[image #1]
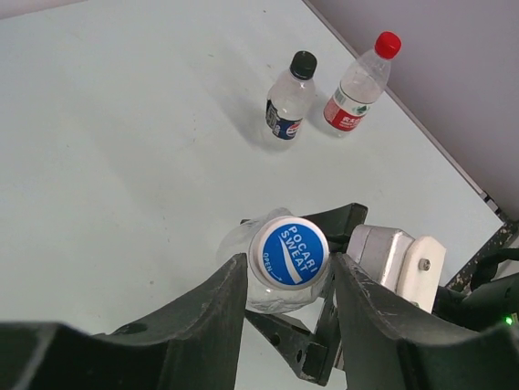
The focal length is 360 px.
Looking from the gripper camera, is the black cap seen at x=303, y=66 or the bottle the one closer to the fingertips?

The black cap

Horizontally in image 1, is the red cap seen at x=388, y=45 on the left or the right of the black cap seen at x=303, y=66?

Right

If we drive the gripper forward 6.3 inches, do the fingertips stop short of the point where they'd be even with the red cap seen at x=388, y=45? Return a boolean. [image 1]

True

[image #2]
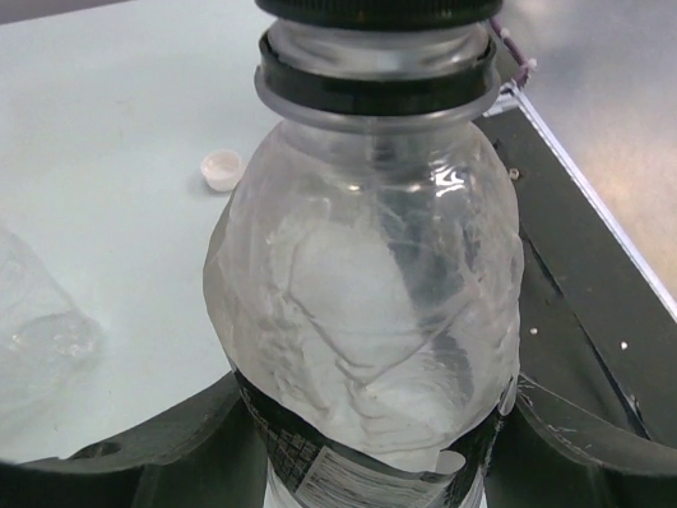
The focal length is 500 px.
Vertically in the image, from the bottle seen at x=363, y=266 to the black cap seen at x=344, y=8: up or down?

Up

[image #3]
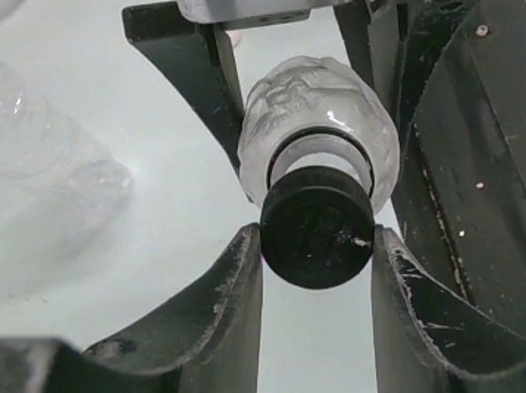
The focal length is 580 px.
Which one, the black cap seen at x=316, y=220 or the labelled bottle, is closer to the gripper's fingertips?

The black cap

